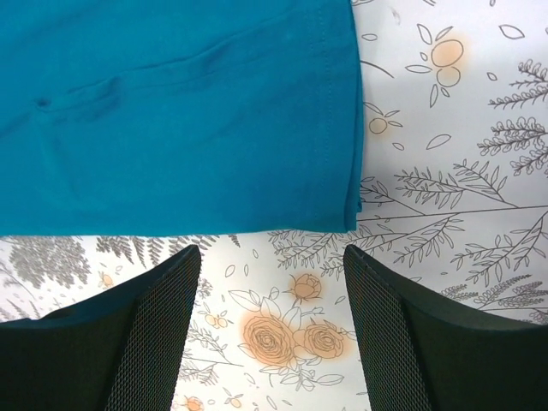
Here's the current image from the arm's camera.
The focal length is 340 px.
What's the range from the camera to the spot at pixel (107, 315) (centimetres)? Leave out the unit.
7.4
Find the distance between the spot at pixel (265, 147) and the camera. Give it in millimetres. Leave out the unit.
192
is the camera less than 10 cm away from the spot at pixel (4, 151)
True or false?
false
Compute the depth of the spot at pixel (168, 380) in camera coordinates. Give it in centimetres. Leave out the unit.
10.6
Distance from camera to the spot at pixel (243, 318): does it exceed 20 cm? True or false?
true
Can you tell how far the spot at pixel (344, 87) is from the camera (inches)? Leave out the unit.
6.5
